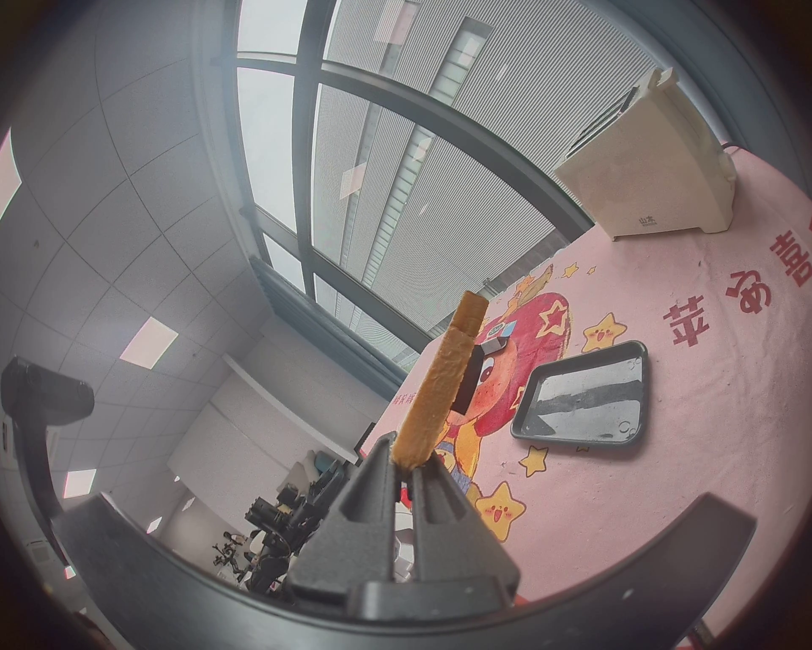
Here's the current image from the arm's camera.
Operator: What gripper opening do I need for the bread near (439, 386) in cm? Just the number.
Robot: 1.3
